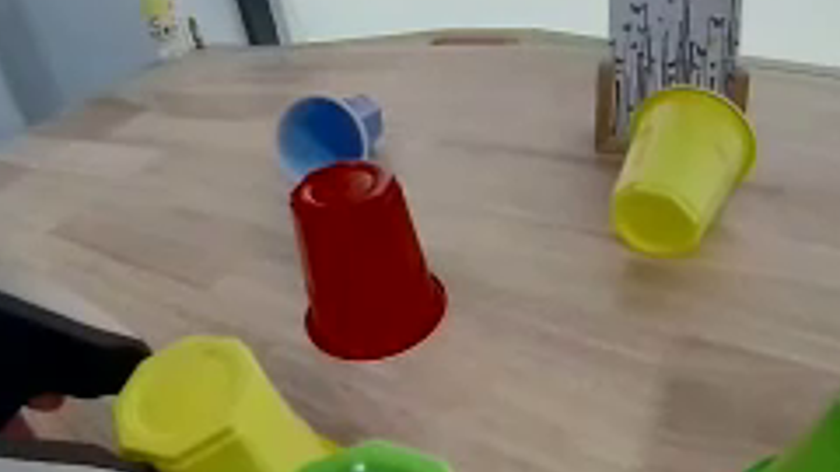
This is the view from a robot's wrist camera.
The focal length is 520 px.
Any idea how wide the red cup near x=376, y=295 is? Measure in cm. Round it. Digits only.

5

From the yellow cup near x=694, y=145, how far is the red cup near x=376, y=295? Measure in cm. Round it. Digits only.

18

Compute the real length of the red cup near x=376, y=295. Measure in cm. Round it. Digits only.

9

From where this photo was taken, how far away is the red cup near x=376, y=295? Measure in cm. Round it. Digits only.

23

